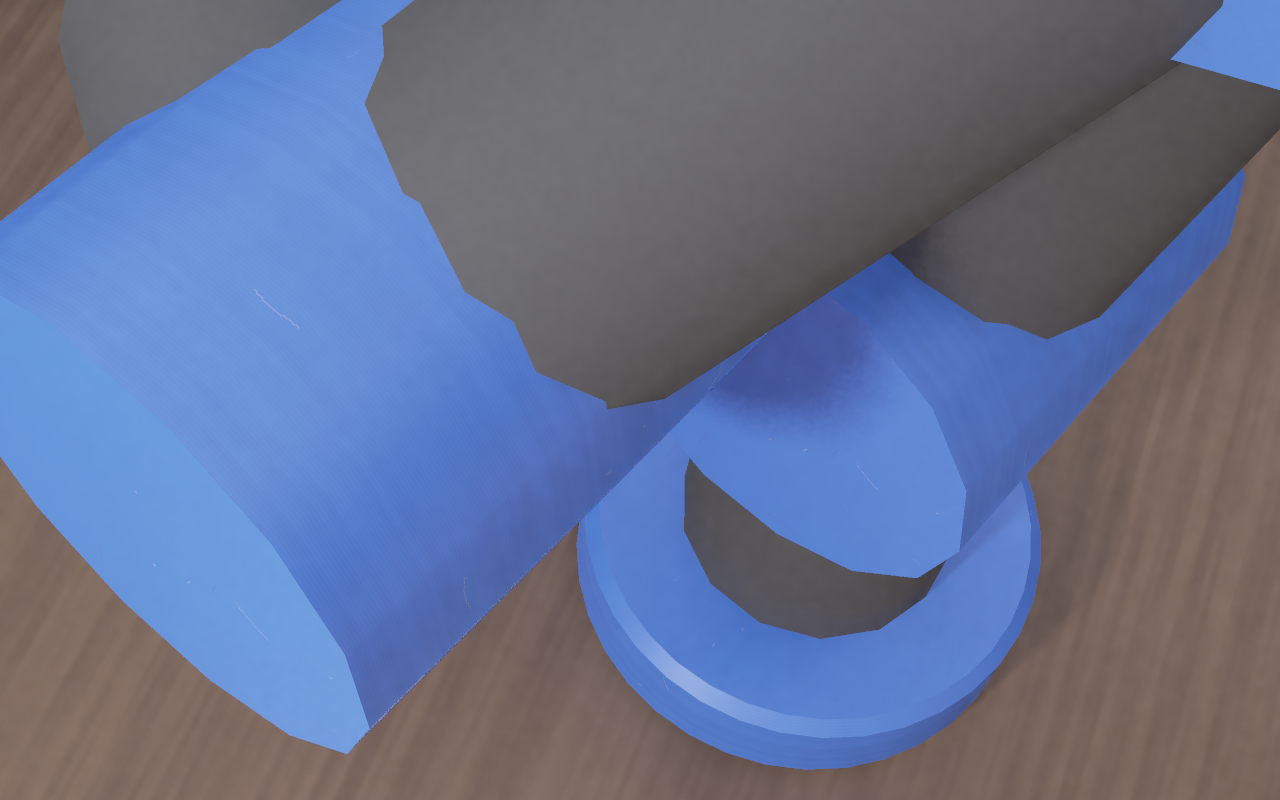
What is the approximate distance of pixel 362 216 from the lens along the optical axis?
32.3 cm

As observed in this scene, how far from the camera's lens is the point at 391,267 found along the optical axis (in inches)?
12.66

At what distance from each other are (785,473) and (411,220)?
0.620ft

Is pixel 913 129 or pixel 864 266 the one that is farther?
pixel 864 266

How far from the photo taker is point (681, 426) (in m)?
0.514

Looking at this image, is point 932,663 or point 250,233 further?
point 932,663

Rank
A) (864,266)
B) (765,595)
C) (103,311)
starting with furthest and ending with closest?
(765,595) → (864,266) → (103,311)

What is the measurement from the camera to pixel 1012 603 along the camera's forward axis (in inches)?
24.18

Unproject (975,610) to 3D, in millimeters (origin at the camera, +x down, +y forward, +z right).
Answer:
(61, 612, 98)

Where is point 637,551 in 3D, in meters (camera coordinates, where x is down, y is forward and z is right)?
(0.044, 0.610, -0.001)

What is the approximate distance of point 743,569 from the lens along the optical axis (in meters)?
0.586

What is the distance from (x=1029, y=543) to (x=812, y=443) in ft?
0.560

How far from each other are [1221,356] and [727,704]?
0.229 metres

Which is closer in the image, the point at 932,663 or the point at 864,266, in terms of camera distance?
the point at 864,266

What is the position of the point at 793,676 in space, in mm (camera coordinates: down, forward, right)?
(78, 596, 44)

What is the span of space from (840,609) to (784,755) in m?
0.052

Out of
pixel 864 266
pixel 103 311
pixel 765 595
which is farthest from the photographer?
pixel 765 595

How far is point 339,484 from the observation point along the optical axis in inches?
12.30

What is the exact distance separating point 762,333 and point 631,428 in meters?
0.028

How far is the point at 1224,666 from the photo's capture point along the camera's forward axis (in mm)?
651

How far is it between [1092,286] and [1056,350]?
2.9 centimetres

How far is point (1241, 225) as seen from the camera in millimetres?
734

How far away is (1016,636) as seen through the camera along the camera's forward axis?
0.613 metres
